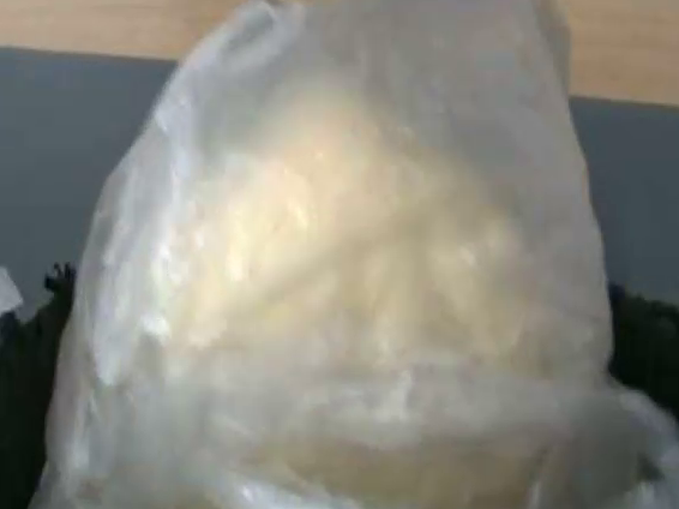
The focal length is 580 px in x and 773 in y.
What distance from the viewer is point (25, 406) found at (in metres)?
0.094

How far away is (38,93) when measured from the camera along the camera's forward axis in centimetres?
20.3

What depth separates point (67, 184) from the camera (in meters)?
0.172

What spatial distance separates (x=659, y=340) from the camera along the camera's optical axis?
0.103 meters

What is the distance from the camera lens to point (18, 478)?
9.1 centimetres

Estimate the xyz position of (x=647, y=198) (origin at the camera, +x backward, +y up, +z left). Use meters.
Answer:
(-0.149, 0.010, -0.074)

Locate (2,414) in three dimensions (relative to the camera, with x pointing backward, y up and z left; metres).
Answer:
(-0.087, -0.019, 0.053)

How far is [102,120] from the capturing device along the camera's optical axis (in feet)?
0.622

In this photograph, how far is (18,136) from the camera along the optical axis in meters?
0.189

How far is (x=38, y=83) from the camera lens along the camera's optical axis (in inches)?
8.19

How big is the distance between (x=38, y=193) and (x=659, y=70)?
0.653ft

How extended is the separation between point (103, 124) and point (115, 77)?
0.072 ft

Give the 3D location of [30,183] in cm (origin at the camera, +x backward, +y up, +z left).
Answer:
(-17.3, 1.6, 9.4)

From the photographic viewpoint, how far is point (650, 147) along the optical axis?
0.159 meters
